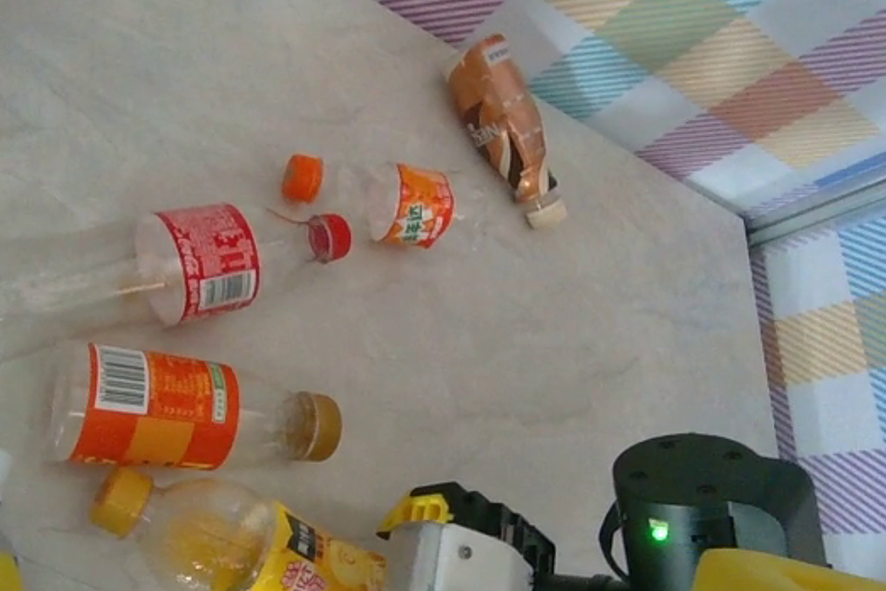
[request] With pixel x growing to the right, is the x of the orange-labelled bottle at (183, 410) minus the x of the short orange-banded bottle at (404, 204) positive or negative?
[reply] Negative
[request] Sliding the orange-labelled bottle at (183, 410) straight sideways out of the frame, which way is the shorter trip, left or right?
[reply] Left
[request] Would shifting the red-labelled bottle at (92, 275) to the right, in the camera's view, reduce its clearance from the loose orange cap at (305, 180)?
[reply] Yes
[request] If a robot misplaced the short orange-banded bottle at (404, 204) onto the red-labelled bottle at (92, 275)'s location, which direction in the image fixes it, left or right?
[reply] Right
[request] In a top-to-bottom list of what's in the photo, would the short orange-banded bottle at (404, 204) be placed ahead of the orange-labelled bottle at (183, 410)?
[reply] Yes
